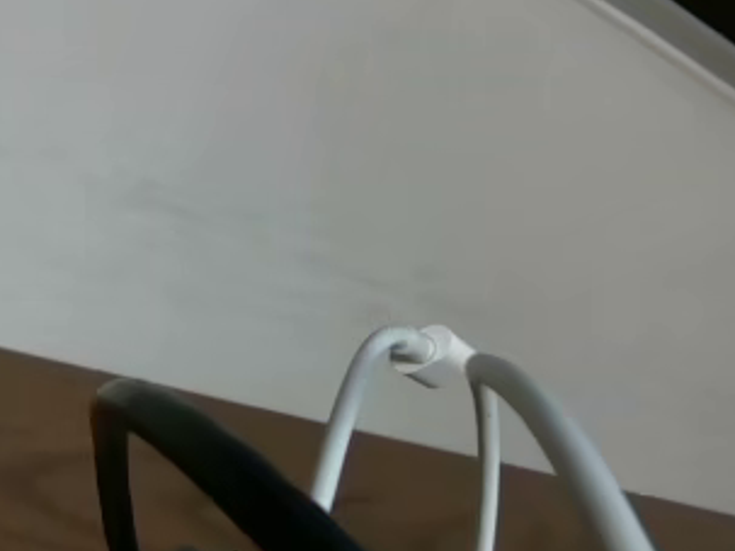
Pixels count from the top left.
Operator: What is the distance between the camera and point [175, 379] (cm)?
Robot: ~56 centimeters
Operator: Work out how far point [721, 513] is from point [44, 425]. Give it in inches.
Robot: ~32 inches
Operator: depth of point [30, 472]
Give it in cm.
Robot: ~43 centimeters
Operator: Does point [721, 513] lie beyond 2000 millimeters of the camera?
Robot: no
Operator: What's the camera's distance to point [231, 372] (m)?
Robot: ~0.57 meters
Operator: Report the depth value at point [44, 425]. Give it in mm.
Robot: ~466 millimeters
